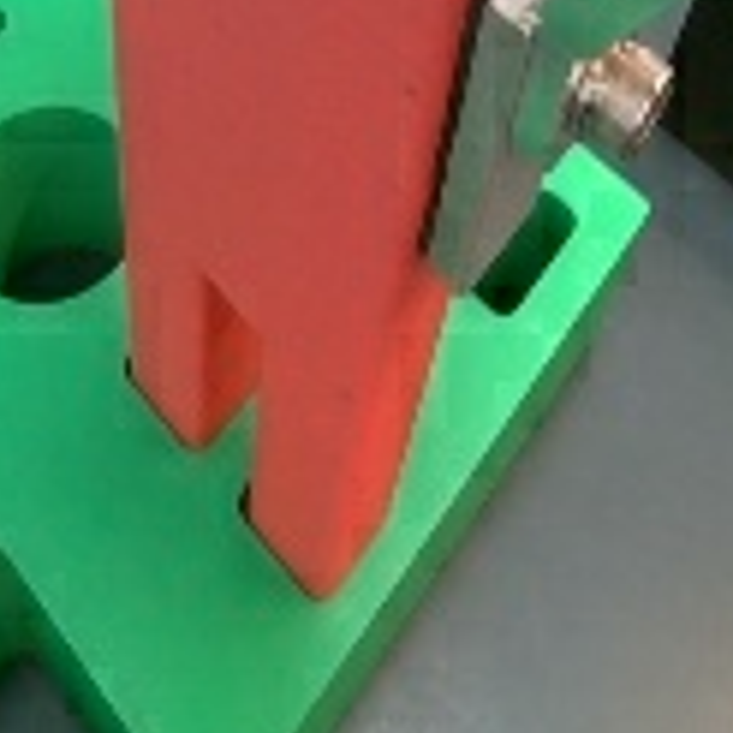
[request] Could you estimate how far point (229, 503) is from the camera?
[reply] I'd estimate 21.5 centimeters.
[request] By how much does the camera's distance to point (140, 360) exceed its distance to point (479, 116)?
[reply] Just about 9.8 centimeters.
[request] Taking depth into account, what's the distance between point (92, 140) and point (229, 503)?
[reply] Somewhere around 9.9 centimeters.
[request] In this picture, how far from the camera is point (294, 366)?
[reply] 16.6 centimeters, roughly.
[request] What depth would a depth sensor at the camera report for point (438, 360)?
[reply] The camera is 24.0 centimeters from point (438, 360).
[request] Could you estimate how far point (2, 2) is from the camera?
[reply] 26.9 centimeters or so.
